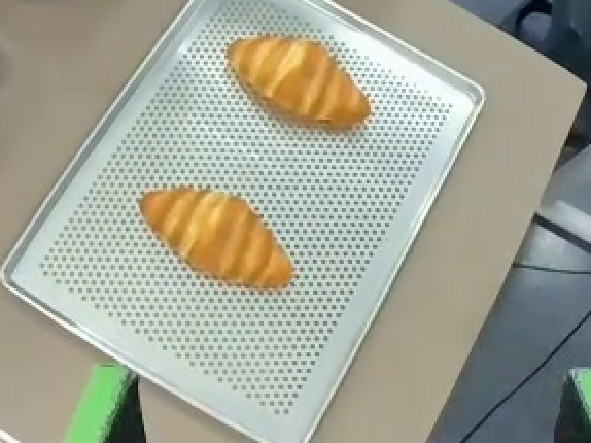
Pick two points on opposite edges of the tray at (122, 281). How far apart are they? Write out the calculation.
Physical size ≈ 31.2 cm
Edges: (105, 113), (394, 278)
Apparent size = √((394 - 105)² + (278 - 113)²) = 333 px
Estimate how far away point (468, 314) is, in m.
0.684
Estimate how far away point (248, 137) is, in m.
0.701
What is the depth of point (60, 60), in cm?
69.1
